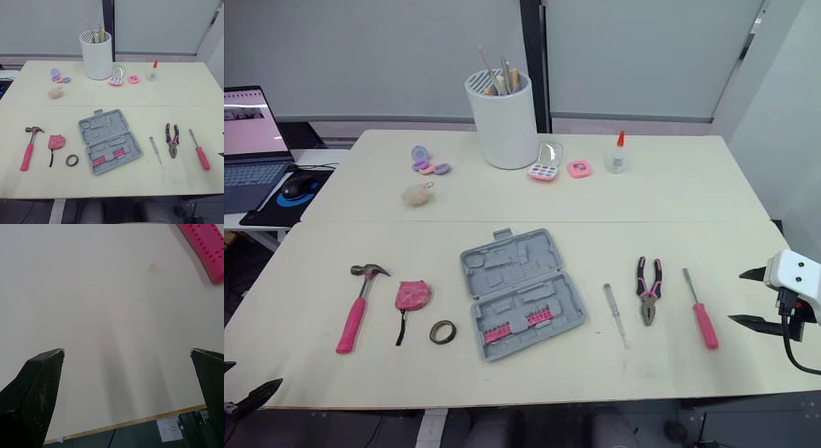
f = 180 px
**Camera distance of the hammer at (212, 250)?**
0.150m

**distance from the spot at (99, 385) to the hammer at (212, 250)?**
0.148m

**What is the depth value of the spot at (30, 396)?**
0.061m

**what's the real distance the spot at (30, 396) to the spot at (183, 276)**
0.156m

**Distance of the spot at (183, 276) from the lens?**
0.163m

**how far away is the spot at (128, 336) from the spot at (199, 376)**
0.077m

